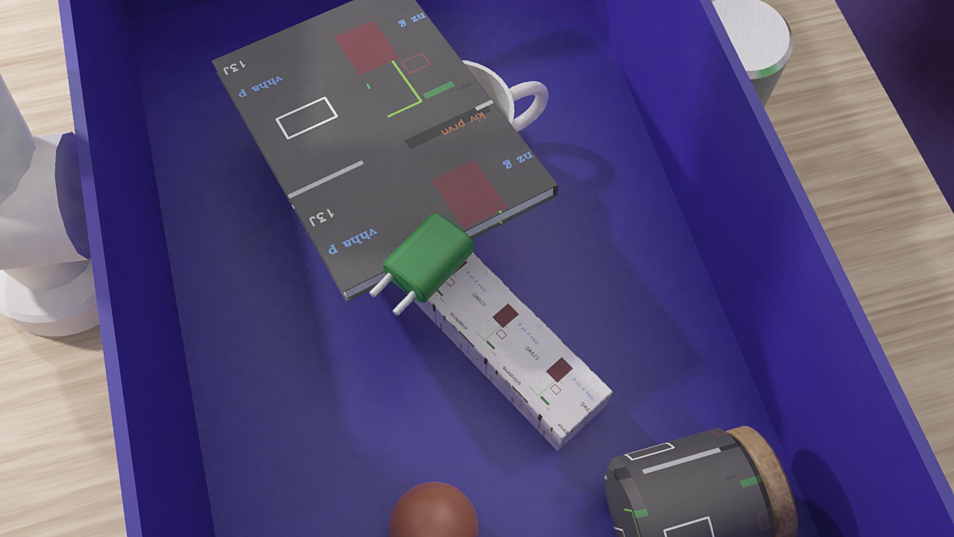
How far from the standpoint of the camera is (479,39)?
79.1 centimetres

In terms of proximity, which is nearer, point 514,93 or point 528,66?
point 514,93

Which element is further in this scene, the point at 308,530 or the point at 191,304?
the point at 191,304

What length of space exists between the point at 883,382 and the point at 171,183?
525mm

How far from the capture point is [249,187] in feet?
2.389

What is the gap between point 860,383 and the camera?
0.520 m

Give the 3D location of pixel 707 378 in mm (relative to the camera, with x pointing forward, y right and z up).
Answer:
(669, 165, -78)

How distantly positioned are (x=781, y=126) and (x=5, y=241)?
0.577 meters

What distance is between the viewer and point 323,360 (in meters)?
0.670

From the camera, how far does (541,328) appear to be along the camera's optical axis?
64.5cm

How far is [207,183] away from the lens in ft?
2.392

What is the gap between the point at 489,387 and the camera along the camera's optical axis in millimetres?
664

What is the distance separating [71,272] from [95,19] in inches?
7.00

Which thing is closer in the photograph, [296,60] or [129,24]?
[296,60]

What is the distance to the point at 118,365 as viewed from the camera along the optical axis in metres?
0.492

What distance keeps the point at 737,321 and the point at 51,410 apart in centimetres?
48.8

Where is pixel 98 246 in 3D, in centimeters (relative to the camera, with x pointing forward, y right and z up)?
(52.1, -21.1, 1.2)
